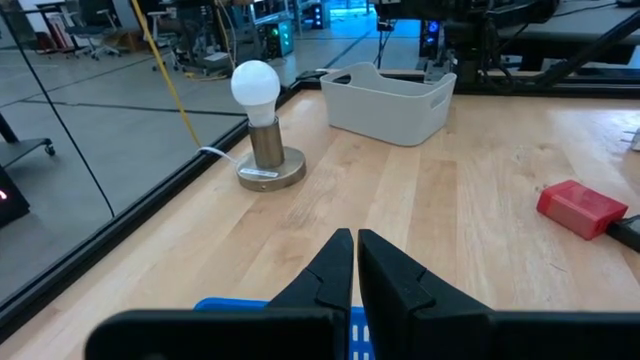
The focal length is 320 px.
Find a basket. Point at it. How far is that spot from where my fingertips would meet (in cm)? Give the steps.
Where the fingertips would meet: pixel (352, 240), depth ≈ 11.0 cm
Basket: pixel (390, 109), depth ≈ 47.2 cm
Forward = object depth - fingertip depth = 47.2 - 11.0 = 36.2 cm
Right of the fingertips ≈ 8.9 cm
Down from the fingertips ≈ -12.7 cm
Straight-line distance = √(forward² + right² + down²) = √(36.2² + 8.9² + (-12.7)²) = 39.4 cm
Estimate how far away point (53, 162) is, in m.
2.404
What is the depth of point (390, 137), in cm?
49.8
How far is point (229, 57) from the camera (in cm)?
392.4
